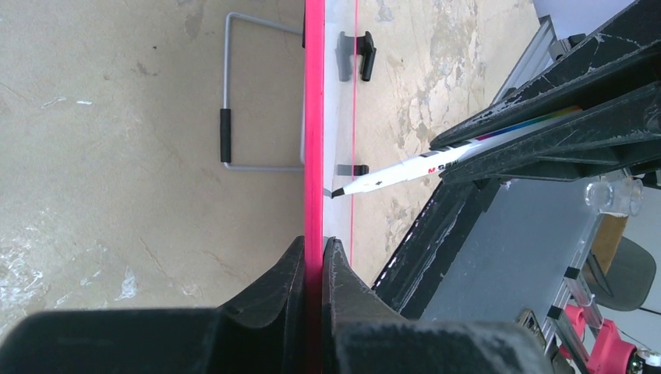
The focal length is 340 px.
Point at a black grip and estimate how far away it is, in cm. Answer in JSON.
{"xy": [226, 112], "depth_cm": 32.9}
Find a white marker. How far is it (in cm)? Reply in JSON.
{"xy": [430, 163], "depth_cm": 15.3}
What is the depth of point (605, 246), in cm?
123.9
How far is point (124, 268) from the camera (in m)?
0.29
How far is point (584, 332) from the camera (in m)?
0.91
